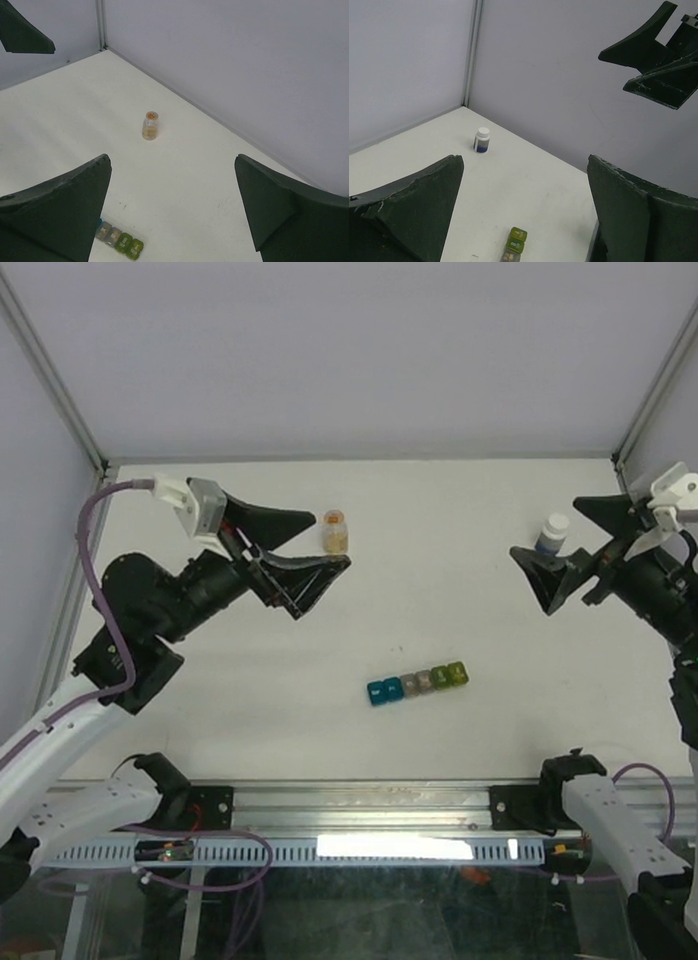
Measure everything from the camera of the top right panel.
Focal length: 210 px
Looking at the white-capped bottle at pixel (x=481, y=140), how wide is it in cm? Somewhere near 4.8 cm.
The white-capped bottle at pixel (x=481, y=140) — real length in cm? 9.4 cm, roughly.
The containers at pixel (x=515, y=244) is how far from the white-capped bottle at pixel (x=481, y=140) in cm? Somewhere around 35.0 cm.
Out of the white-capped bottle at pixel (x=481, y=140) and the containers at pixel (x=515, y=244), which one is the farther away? The white-capped bottle, by depth.
